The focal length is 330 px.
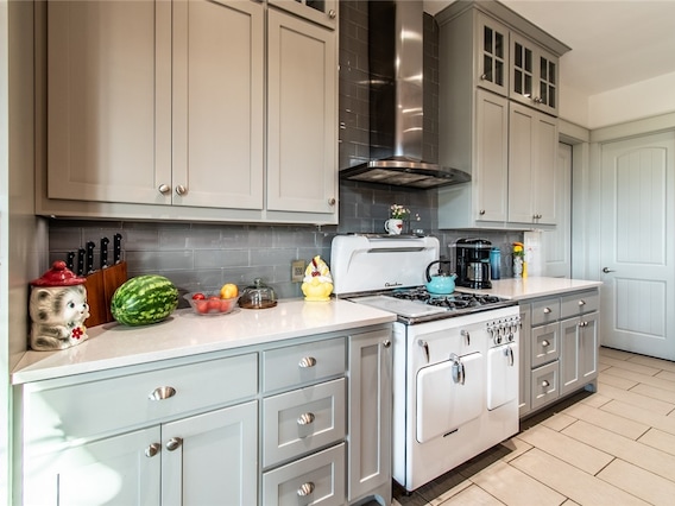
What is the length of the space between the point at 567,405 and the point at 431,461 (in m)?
1.70

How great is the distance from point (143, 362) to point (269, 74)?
134 cm

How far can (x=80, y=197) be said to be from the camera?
1167 mm

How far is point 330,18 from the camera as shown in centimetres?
173

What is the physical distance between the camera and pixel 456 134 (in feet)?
8.25

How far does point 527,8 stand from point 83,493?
3615 millimetres

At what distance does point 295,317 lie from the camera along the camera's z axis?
147 cm

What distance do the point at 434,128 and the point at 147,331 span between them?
2419mm

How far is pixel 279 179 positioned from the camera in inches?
63.3

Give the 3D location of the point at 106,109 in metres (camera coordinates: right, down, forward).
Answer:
(-0.86, -0.53, 1.20)

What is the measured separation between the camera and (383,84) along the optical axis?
2.12m

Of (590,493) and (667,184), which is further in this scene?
(667,184)

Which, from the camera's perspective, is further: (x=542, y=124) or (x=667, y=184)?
(x=667, y=184)

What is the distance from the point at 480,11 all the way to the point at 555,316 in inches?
88.9

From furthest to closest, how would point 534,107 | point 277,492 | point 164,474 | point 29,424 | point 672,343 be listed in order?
point 672,343 > point 534,107 > point 277,492 > point 164,474 > point 29,424

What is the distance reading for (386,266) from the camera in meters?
2.14

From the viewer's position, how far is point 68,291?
1.02m

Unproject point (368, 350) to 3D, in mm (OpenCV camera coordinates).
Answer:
(137, 435, 1470)

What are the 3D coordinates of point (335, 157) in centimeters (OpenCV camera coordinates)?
(-1, -52, 178)

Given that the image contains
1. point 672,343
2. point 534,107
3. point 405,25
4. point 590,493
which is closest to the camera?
point 590,493

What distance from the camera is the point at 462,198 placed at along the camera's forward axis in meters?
2.51

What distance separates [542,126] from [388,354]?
2577mm

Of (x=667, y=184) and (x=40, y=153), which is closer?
(x=40, y=153)
